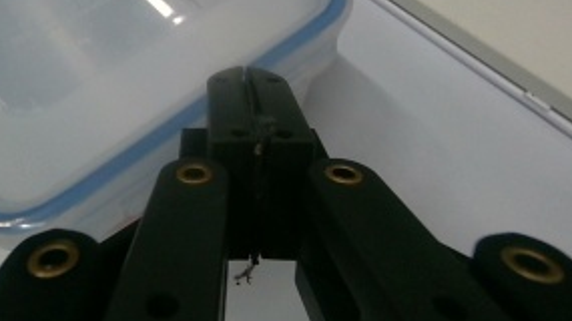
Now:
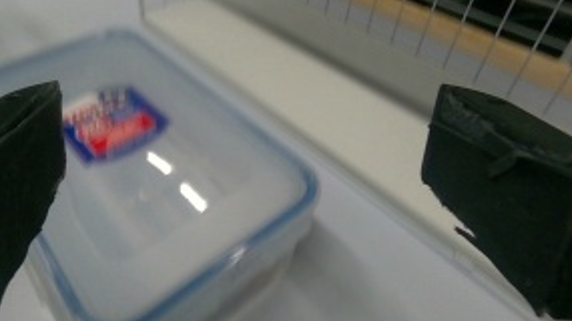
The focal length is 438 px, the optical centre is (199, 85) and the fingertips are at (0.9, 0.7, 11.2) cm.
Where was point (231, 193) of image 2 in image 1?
[214, 5]
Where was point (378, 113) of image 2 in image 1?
out of view
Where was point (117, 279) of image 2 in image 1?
[27, 135]
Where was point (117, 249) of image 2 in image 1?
[34, 89]
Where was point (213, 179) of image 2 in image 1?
out of view
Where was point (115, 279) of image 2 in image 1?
[24, 135]
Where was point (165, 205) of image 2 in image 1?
[114, 22]
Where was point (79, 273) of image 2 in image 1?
out of view
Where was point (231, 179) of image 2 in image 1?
out of view
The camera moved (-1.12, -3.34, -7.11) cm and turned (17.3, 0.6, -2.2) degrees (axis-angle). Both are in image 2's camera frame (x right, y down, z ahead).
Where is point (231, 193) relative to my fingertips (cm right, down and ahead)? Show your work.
Match in image 1: (214, 5)
Lens distortion: small
Without the rotation = (214, 5) rotated by (-17.3, -0.6, 2.2) degrees = (210, 139)
Shift in y = 139 - 193 = -54 px
Pixels from centre = 139 - 85 = 54 px
Depth = (focal length · move down - pixels from centre · move ahead) / shift = (438 · (-3.34) - 54 · (-7.11)) / (-54) = (-1462.92 - (-383.94)) / (-54) = -1078.98 / (-54) = 20.0 cm
Right of the camera = (x - centre x) · depth / focal length = (231 - 199) · 20.0 / 438 = 1.5 cm
Down from the camera = (y - centre y) · depth / focal length = (193 - 85) · 20.0 / 438 = 4.9 cm
From the fingertips = (right, down, depth) - fingertips = (1.5, 4.9, 20.0) - (0.9, 0.7, 11.2) = (0.6, 4.2, 8.8) cm
Would closing now pinch that exact spot? no
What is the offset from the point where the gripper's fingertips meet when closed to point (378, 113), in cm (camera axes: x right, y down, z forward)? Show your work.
Match in image 1: out of view, so can't triangulate
Estimated depth ≈ 32.3 cm
Right of the camera = (x - centre x) · depth / focal length = (378 - 199) · 32.3 / 438 = 13.2 cm
Down from the camera = (y - centre y) · depth / focal length = (113 - 85) · 32.3 / 438 = 2.1 cm
From the fingertips = (right, down, depth) - fingertips = (13.2, 2.1, 32.3) - (0.9, 0.7, 11.2) = (12.3, 1.4, 21.1) cm
Would closing now pinch that exact spot? no
